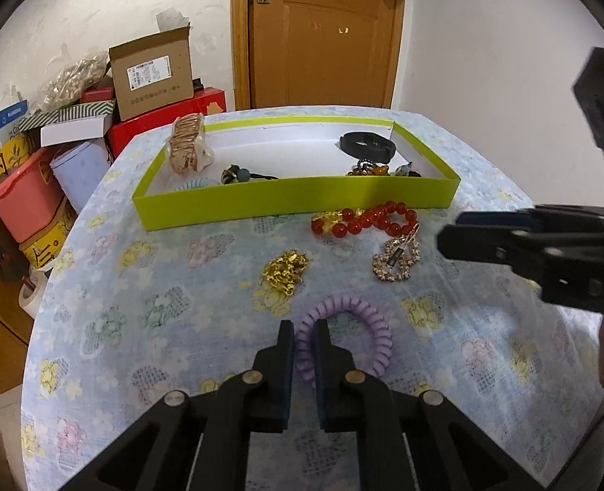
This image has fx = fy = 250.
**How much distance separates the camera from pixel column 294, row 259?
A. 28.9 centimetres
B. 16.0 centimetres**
B

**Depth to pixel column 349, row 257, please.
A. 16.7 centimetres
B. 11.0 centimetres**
A

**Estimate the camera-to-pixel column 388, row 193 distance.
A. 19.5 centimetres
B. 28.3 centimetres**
A

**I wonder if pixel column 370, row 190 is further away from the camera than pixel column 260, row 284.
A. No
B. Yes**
B

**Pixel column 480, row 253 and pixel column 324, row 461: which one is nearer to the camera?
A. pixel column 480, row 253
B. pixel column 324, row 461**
B

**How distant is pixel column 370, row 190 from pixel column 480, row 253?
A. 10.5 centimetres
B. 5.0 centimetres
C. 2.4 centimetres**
A

